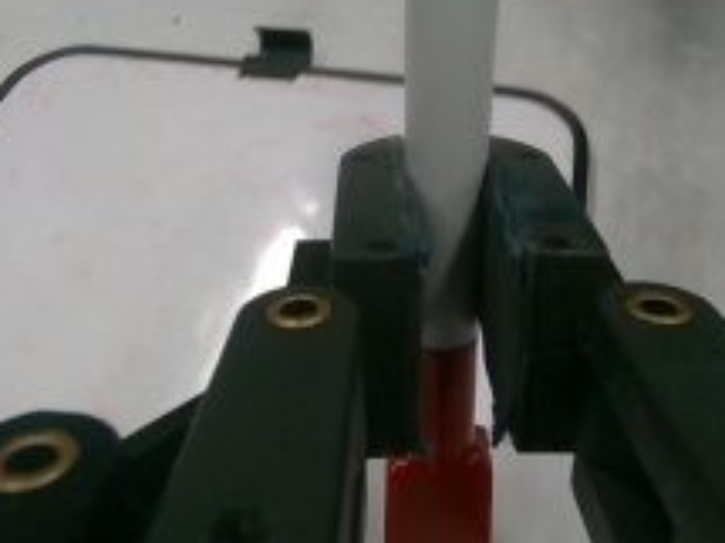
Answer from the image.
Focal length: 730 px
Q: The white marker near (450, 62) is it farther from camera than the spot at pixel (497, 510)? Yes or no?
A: no
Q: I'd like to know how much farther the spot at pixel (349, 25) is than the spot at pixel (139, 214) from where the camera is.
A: approximately 44 mm
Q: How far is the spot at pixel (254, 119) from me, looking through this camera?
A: approximately 193 mm
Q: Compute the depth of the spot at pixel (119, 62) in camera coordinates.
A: approximately 214 mm
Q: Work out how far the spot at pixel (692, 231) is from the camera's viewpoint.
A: approximately 164 mm
